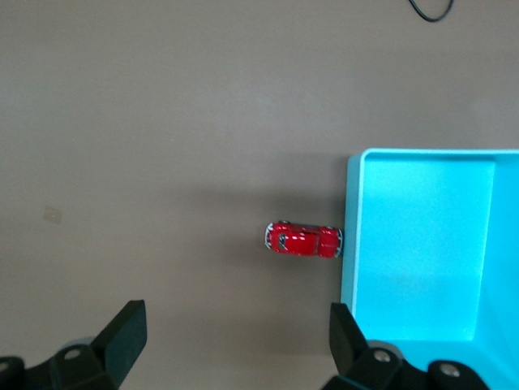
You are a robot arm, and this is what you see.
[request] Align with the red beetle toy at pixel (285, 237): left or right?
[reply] right
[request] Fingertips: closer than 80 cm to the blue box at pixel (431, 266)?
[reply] Yes
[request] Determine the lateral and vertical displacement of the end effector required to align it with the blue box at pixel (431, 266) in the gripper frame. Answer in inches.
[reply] right: 11.1 / down: 3.5
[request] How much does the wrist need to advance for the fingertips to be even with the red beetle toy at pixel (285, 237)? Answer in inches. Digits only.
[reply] 11.4
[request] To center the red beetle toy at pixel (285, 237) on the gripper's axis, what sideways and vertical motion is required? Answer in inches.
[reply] right: 1.9 / down: 1.3
